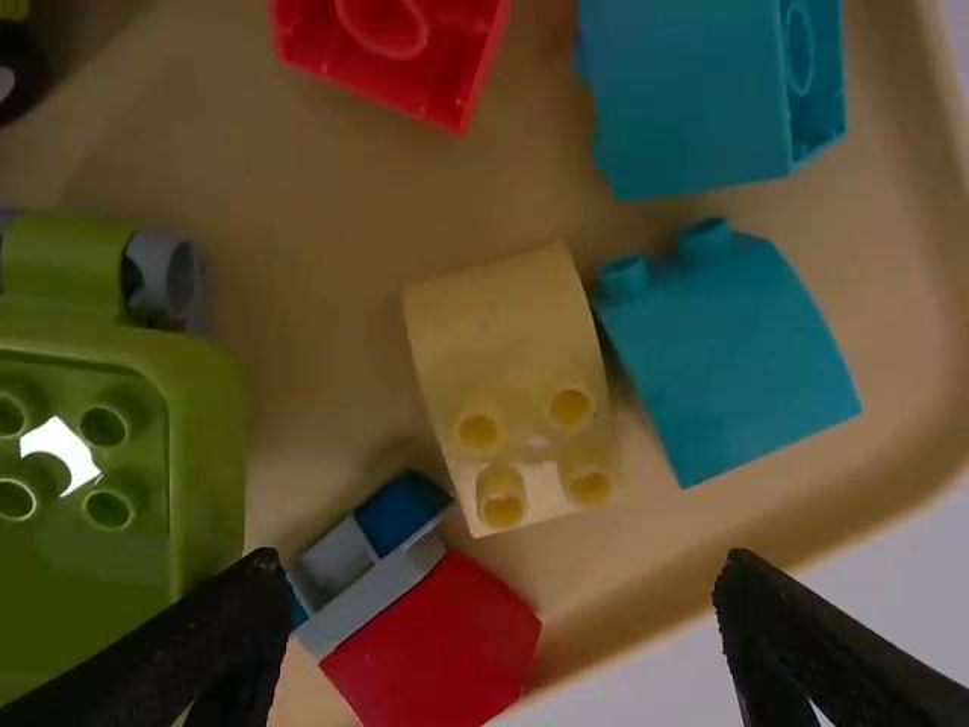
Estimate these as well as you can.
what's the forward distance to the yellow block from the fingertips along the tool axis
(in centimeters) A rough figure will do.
2 cm.

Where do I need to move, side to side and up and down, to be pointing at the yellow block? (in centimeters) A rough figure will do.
0 cm to the right, then 3 cm up.

